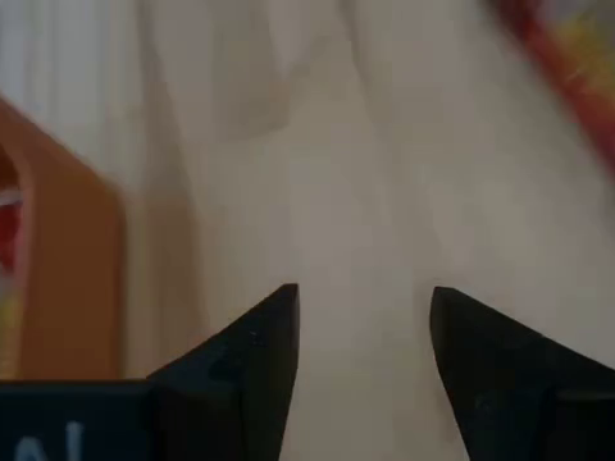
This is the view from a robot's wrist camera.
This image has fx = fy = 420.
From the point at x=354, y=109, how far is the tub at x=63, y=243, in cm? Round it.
16 centimetres
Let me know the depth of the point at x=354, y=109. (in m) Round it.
0.23 metres
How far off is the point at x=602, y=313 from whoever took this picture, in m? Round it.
0.17 metres
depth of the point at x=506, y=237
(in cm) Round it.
19 centimetres
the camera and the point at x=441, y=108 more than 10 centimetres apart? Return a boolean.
true
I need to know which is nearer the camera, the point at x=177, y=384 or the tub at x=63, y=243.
the point at x=177, y=384
